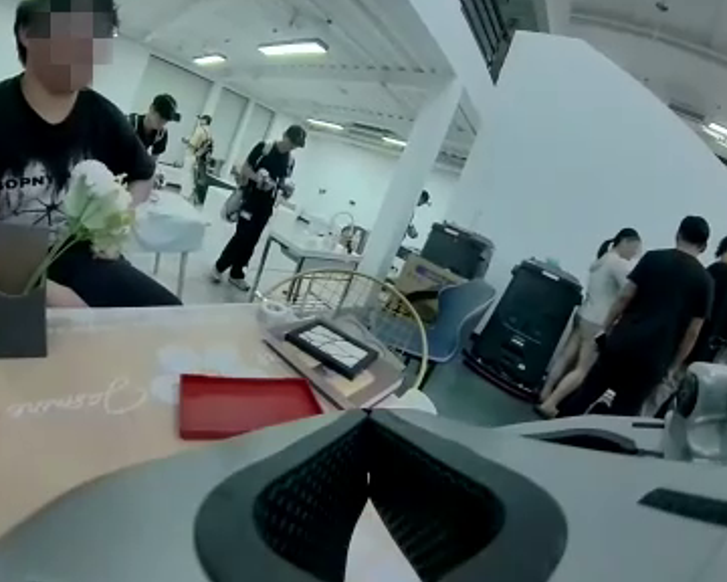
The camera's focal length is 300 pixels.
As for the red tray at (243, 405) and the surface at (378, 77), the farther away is the surface at (378, 77).
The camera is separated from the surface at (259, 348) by 1.8 ft.
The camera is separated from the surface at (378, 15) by 6.8 ft.
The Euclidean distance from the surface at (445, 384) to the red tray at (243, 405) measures 6.3 ft.
